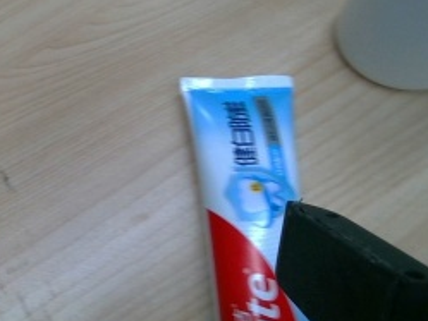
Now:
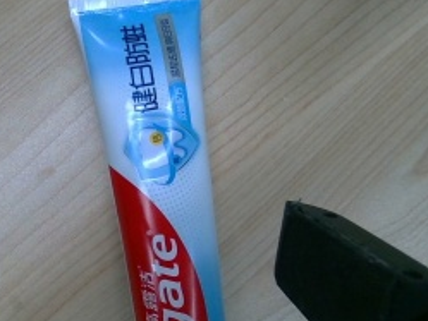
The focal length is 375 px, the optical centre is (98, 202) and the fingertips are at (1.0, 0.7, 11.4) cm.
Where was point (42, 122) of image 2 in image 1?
[142, 174]
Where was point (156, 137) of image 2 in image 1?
[255, 186]
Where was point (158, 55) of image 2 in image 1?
[258, 124]
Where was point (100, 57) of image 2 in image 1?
[205, 120]
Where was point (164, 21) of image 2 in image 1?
[261, 101]
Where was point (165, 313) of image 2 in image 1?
out of view
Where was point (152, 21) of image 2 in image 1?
[250, 100]
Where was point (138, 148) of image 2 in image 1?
[237, 194]
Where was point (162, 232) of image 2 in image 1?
[260, 271]
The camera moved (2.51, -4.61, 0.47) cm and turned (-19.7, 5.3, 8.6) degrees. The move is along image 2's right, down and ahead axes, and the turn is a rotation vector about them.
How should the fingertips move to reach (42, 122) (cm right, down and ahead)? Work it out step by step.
In image 1: (142, 174)
Lens distortion: small
Corrected for the turn = (142, 174) rotated by (19.7, -5.3, -8.6) degrees = (94, 32)
Disparity in y = 32 - 122 = -90 px
Pixels from centre = 32 - 202 = -170 px
Depth = (focal length · move down - pixels from centre · move ahead) / disparity = (375 · (-4.61) - (-170) · 0.47) / (-90) = (-1728.75 - (-79.9)) / (-90) = -1648.85 / (-90) = 18.3 cm
Right of the camera = (x - centre x) · depth / focal length = (42 - 98) · 18.3 / 375 = -2.7 cm
Down from the camera = (y - centre y) · depth / focal length = (122 - 202) · 18.3 / 375 = -3.9 cm
From the fingertips = (right, down, depth) - fingertips = (-2.7, -3.9, 18.3) - (1.0, 0.7, 11.4) = (-3.7, -4.6, 6.9) cm
Between the fingers? no
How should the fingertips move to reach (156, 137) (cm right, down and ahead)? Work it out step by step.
In image 1: (255, 186)
Lens distortion: small
Corrected for the turn = (255, 186) rotated by (19.7, -5.3, -8.6) degrees = (213, 30)
Disparity in y = 30 - 137 = -107 px
Pixels from centre = 30 - 202 = -172 px
Depth = (focal length · move down - pixels from centre · move ahead) / disparity = (375 · (-4.61) - (-172) · 0.47) / (-107) = (-1728.75 - (-80.84)) / (-107) = -1647.91 / (-107) = 15.4 cm
Right of the camera = (x - centre x) · depth / focal length = (156 - 98) · 15.4 / 375 = 2.4 cm
Down from the camera = (y - centre y) · depth / focal length = (137 - 202) · 15.4 / 375 = -2.7 cm
From the fingertips = (right, down, depth) - fingertips = (2.4, -2.7, 15.4) - (1.0, 0.7, 11.4) = (1.4, -3.4, 4.0) cm
Between the fingers? no
